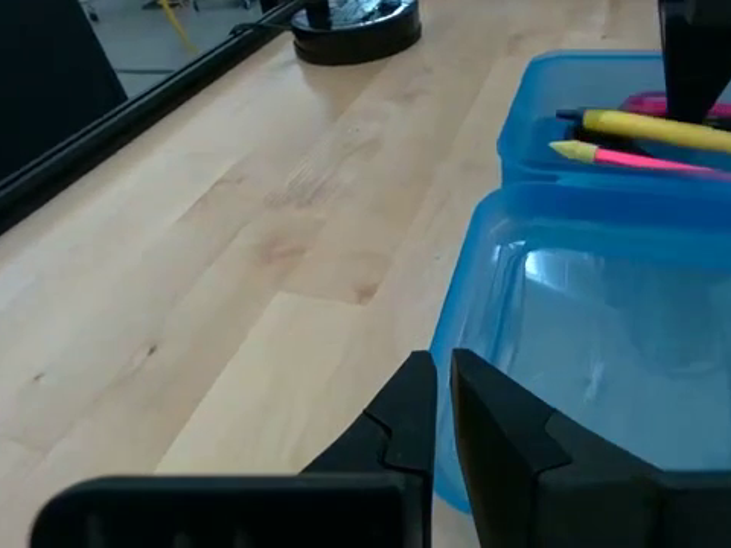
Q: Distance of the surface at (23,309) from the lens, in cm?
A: 26.4 cm
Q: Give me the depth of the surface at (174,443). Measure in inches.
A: 7.4 in
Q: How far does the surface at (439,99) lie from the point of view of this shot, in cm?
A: 37.2 cm
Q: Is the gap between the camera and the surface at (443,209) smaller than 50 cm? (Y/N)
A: Y
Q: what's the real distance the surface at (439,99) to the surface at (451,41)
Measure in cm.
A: 12.3 cm
